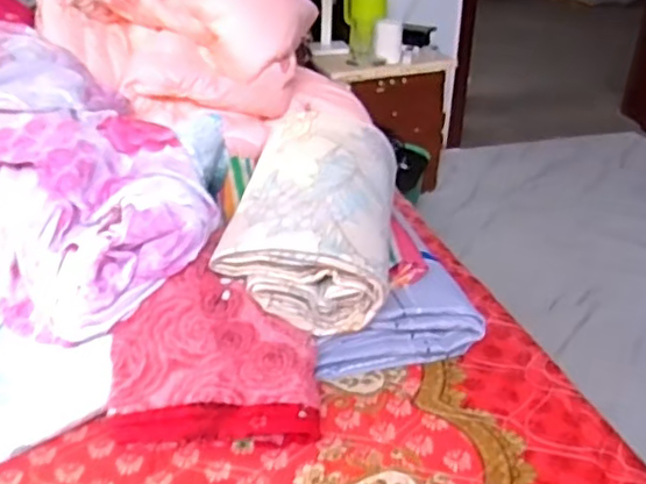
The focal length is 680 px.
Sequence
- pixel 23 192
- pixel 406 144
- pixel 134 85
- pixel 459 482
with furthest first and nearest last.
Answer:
pixel 406 144 > pixel 134 85 > pixel 23 192 > pixel 459 482

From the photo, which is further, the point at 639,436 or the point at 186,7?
the point at 186,7

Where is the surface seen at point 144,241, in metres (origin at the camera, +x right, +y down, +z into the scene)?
(-0.231, -0.001, 0.868)

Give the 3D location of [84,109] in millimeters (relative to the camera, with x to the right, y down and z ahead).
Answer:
(-434, -240, 1212)

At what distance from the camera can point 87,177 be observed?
1074 millimetres

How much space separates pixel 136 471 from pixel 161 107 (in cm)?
101.0

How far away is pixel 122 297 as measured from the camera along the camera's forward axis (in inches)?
33.30

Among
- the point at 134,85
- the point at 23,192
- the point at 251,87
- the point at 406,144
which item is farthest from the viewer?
the point at 406,144

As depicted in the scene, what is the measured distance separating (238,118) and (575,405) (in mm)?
1087

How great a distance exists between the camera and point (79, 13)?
166.6cm

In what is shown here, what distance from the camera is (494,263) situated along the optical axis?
2331 mm

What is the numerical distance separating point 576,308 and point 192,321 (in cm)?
149.4

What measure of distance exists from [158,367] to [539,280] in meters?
1.658

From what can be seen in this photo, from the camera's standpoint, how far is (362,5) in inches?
99.90

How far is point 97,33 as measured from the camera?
1.687m

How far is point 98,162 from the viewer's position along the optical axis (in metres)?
1.107

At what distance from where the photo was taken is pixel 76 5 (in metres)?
1.632

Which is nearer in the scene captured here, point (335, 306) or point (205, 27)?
point (335, 306)

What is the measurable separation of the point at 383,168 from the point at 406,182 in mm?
1308

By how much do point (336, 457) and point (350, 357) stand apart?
169 millimetres

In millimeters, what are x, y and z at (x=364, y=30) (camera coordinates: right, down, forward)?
(155, -786, 2528)

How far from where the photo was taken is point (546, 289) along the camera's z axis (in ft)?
7.108

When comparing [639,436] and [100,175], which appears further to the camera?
[639,436]
